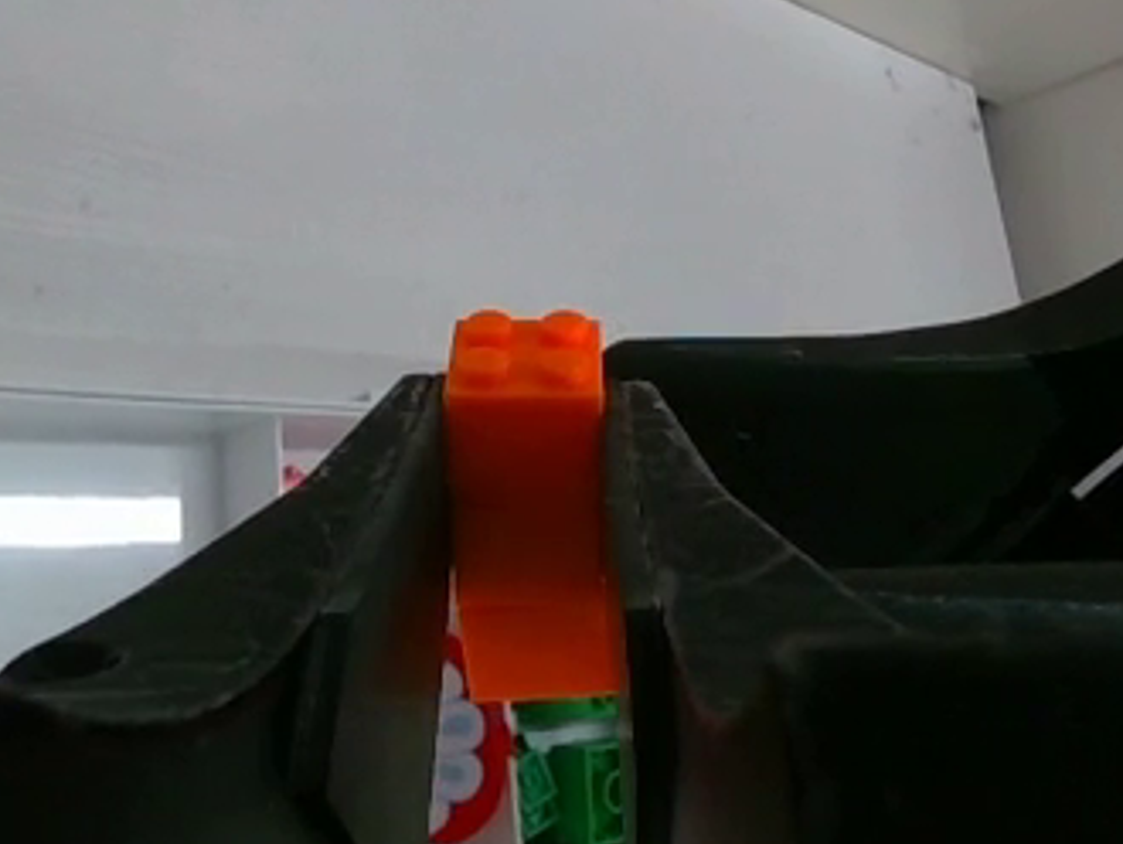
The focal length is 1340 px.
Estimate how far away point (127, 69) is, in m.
0.443
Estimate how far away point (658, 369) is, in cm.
17.2
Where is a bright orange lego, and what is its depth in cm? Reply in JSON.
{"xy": [522, 386], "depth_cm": 13.2}
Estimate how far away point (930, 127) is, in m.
0.848
